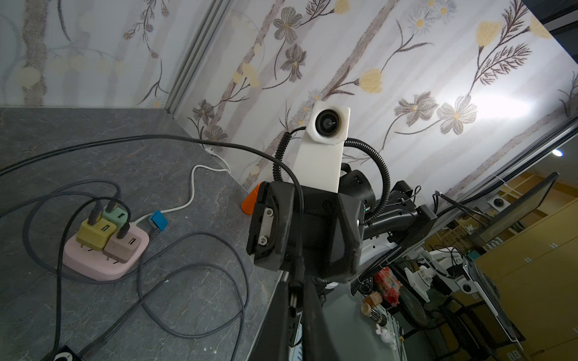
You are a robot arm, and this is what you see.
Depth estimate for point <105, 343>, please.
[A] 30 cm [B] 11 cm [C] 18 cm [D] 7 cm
[A] 30 cm
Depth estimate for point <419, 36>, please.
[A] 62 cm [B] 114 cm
[A] 62 cm
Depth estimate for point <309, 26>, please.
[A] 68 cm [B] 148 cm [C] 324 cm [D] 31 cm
[A] 68 cm
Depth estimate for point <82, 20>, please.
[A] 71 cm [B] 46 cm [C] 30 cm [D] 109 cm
[B] 46 cm
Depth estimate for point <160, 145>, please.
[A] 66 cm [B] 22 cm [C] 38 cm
[A] 66 cm
